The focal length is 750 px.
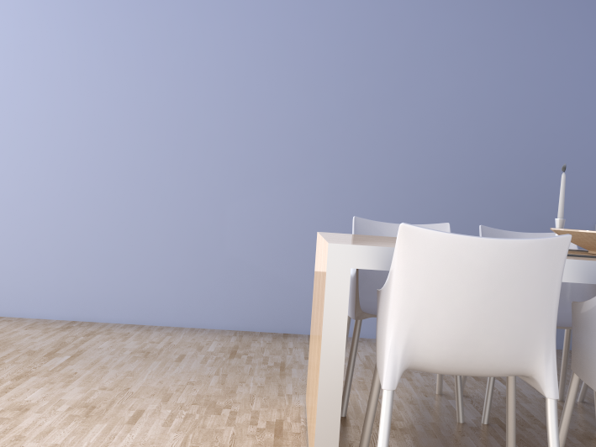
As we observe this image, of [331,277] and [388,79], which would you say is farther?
[388,79]

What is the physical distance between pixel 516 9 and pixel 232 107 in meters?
1.94

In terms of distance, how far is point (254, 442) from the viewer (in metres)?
2.56

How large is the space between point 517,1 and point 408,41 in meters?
0.76

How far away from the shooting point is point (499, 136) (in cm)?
479

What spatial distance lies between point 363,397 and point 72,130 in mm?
2655

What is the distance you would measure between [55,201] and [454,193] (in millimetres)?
2539

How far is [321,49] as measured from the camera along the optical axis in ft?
15.7

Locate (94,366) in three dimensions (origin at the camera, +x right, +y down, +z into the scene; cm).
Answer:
(-95, 67, 356)

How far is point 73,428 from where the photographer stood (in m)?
2.61

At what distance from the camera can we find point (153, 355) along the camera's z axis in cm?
388

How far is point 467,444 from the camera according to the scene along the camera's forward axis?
2658 millimetres

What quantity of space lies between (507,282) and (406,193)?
3.01 m

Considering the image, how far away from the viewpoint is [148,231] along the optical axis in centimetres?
479

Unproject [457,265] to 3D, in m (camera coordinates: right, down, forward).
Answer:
(0.39, 0.10, 1.81)

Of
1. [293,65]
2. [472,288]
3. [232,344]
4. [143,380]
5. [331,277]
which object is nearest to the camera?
[472,288]

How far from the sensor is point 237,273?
4802mm

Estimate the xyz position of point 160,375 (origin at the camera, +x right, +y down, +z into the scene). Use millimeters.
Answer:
(-629, 698, 3467)

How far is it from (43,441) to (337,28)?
3217 millimetres

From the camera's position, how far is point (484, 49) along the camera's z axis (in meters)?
4.78

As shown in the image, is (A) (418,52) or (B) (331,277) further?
(A) (418,52)

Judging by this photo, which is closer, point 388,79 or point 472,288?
point 472,288

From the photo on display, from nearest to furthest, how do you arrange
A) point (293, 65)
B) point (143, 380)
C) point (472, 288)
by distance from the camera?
point (472, 288), point (143, 380), point (293, 65)
